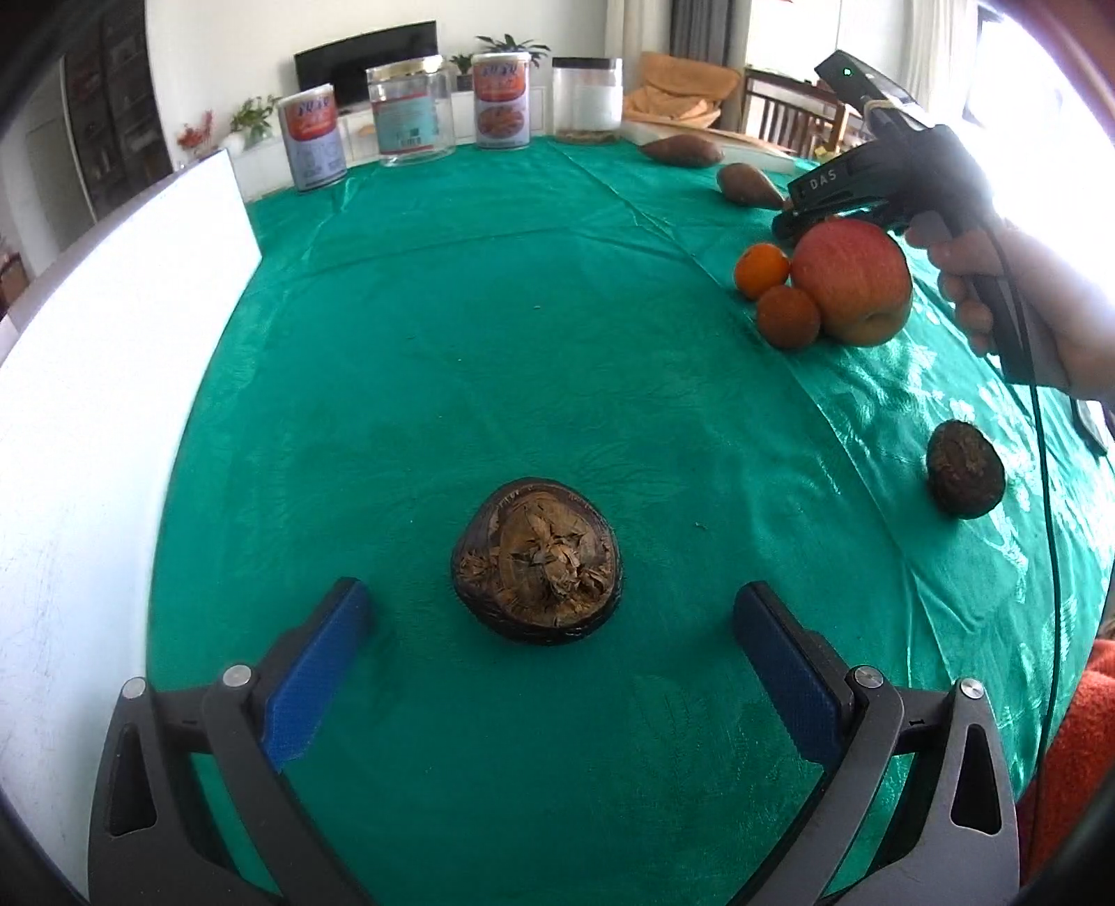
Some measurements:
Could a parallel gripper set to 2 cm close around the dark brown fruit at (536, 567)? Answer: No.
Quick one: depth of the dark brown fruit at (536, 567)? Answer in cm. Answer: 9.0 cm.
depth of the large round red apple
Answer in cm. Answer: 14.4 cm.
